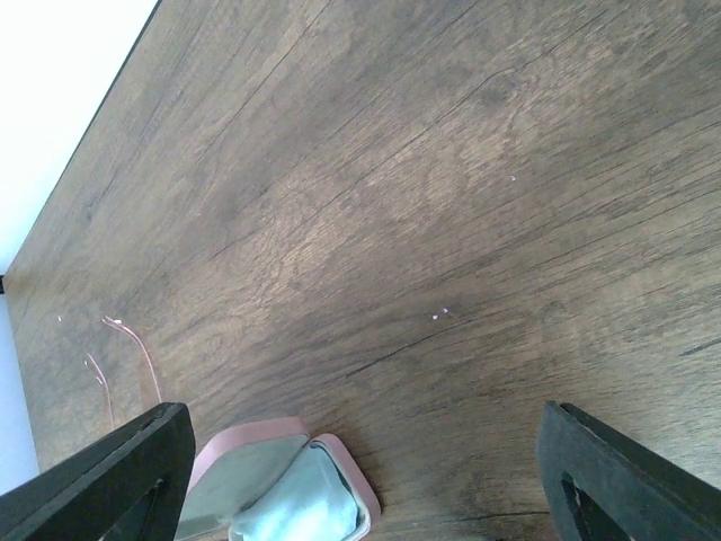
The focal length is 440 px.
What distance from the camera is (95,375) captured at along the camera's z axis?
0.56m

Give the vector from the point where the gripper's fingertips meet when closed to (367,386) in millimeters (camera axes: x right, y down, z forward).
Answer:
(5, 42, 197)

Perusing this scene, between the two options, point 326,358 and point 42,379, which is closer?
point 326,358

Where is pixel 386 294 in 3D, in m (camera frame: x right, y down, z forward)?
(0.018, 0.015, 0.280)

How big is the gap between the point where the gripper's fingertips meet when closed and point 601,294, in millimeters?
160

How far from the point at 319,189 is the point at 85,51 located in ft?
1.18

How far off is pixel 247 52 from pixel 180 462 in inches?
13.42

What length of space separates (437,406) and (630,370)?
4.14 inches

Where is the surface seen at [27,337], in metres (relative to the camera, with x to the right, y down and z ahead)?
(-0.545, 0.110, 0.716)

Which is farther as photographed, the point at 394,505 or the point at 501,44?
the point at 394,505

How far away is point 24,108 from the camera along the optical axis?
50.4cm

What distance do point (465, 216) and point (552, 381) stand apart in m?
0.10

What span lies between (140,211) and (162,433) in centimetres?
44.0

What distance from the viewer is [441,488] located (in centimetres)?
26.2

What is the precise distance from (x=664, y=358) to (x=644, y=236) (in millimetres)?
55

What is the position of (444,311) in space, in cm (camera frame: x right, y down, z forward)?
(5.0, 2.4, 25.6)

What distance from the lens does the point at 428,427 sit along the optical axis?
26.6 cm

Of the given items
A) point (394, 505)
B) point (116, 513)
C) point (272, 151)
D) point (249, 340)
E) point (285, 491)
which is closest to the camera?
point (116, 513)

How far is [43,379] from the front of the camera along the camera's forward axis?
2.226 ft

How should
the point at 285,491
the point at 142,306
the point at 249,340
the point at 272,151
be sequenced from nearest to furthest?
the point at 285,491
the point at 272,151
the point at 249,340
the point at 142,306

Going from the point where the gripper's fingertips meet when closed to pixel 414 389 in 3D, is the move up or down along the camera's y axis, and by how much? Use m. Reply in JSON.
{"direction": "down", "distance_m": 0.039}

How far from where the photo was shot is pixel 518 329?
0.23m

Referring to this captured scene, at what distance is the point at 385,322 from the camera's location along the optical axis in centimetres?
28.1

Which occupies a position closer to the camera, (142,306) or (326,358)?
(326,358)

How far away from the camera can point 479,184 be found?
0.24 metres

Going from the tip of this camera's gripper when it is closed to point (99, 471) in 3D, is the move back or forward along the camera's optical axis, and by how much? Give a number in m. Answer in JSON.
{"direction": "back", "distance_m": 0.028}

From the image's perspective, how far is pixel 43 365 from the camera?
0.68 m
